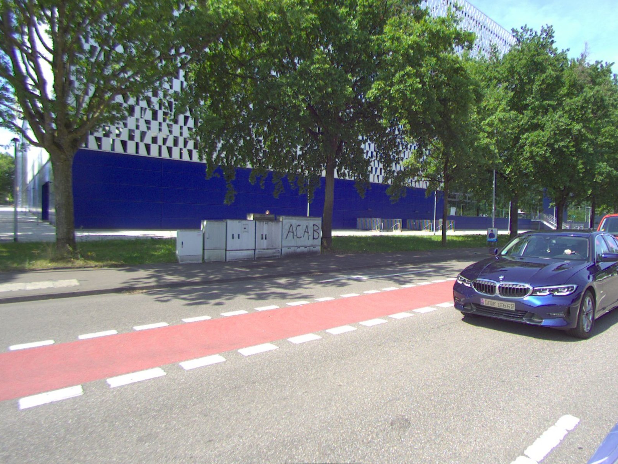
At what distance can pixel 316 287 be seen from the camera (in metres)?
9.41

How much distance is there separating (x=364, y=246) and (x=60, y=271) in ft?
45.1

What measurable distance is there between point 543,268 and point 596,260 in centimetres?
116

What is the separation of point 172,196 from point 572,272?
2598cm

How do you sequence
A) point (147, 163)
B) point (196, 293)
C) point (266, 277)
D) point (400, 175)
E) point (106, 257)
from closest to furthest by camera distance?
point (196, 293)
point (266, 277)
point (106, 257)
point (400, 175)
point (147, 163)

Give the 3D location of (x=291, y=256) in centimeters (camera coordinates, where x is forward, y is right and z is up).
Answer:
(1555, -70, -97)

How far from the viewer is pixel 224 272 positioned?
37.8ft

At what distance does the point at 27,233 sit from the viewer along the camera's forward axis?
20.8 meters

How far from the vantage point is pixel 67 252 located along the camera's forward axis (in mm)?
11555

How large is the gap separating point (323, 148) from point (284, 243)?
421 cm

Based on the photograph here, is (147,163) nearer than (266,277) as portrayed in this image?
No

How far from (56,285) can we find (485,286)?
9.03 metres

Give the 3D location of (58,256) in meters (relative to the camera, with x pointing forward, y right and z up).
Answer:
(11.36, -7.19, -0.66)

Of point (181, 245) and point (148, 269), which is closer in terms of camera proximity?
point (148, 269)

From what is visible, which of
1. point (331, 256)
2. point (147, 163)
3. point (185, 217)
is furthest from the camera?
point (185, 217)

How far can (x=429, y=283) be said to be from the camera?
9924 millimetres

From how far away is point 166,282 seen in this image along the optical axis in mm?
9795

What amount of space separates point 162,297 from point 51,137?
6.68m

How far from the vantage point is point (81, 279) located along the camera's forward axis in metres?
9.79

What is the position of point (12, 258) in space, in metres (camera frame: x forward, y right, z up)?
(11.98, -8.90, -0.77)

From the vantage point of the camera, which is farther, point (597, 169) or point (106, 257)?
point (597, 169)

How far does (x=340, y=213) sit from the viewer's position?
37.0m

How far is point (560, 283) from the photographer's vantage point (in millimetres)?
4887
